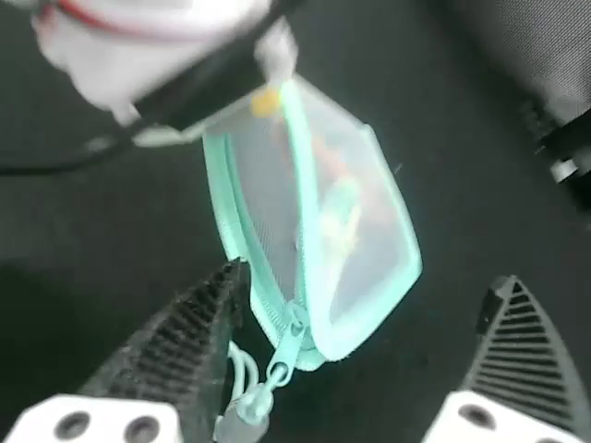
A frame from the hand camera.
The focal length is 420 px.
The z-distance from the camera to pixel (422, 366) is 29.5 cm.
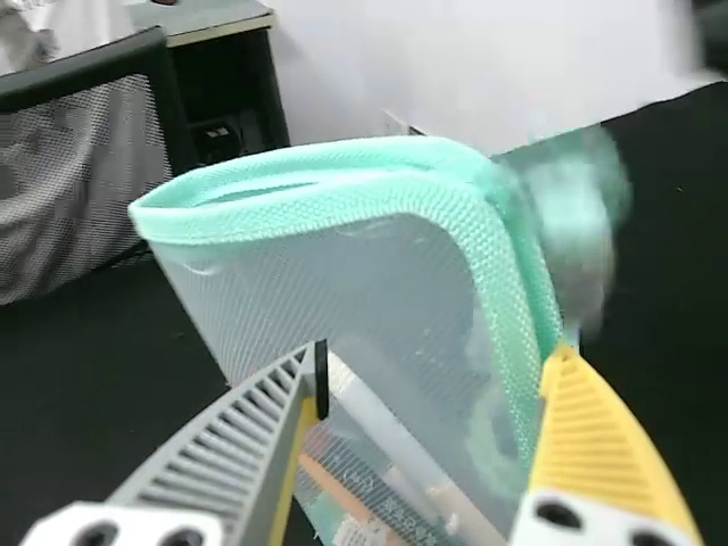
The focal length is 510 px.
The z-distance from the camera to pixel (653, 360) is 33.0 cm.
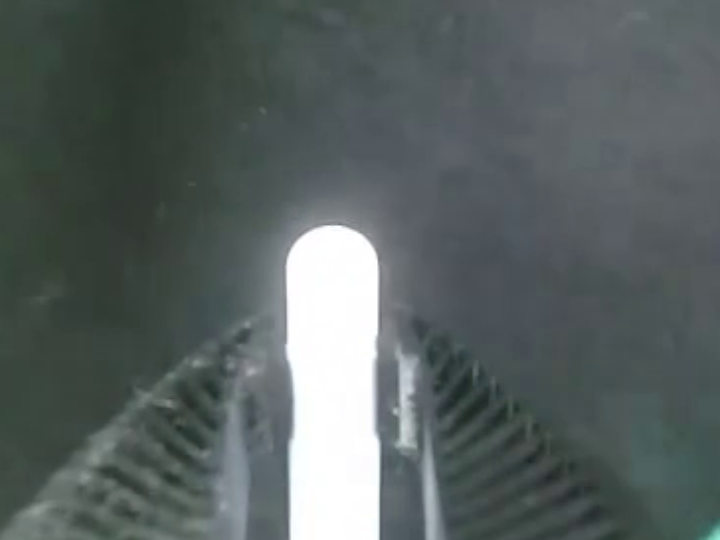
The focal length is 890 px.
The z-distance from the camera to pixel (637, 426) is 14.9 cm.
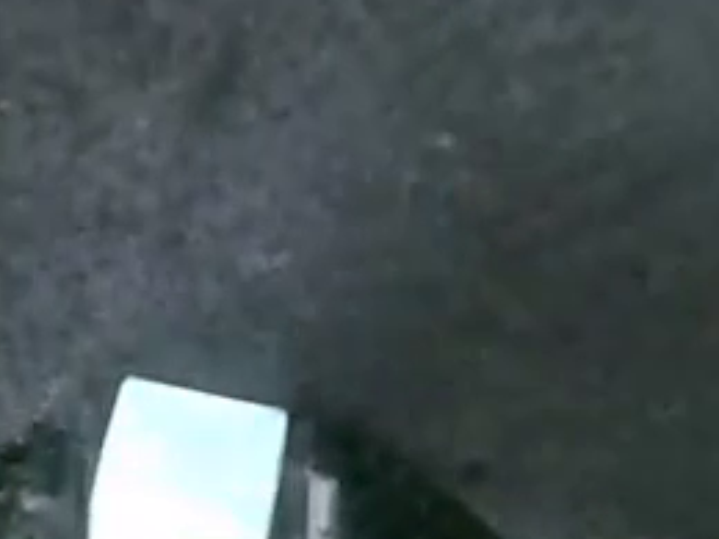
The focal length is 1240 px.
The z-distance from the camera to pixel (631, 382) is 11.1 cm.
